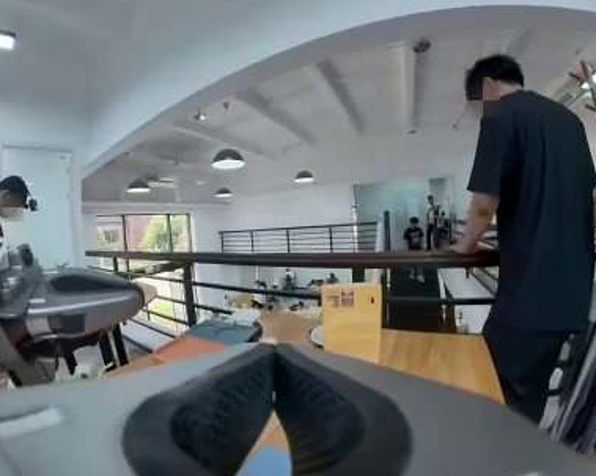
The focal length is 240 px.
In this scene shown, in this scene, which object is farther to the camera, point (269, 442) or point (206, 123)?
point (206, 123)

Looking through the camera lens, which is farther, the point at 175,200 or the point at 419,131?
the point at 175,200

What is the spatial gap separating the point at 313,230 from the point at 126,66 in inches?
225.93

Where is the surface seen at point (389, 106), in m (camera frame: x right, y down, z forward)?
(2.035, -2.850, 4.616)

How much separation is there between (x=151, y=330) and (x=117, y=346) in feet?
1.84

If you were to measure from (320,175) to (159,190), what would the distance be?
173.00 inches

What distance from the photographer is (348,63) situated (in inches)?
130.90

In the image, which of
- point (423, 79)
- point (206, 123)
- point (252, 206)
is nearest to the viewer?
point (423, 79)

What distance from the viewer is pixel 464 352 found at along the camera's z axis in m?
0.62

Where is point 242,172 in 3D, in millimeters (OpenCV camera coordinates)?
(-1665, -2016, 6905)

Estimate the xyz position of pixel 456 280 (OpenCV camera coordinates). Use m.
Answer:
(2.641, 0.719, 3.577)

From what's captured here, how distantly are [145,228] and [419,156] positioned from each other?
7.54 metres

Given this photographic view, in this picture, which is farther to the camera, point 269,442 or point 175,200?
point 175,200

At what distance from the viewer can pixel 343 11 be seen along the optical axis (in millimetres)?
981

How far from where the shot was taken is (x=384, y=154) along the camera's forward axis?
18.974 ft

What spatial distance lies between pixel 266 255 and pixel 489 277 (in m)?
2.80

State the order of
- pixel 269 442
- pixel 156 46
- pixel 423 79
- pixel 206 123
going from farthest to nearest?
pixel 206 123 → pixel 423 79 → pixel 156 46 → pixel 269 442

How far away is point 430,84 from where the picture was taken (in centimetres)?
361.9

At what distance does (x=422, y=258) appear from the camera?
1030mm

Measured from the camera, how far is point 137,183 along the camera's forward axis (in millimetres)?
4457

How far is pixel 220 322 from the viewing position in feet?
2.70

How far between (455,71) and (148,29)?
455.4 cm

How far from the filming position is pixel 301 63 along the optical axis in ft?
4.13
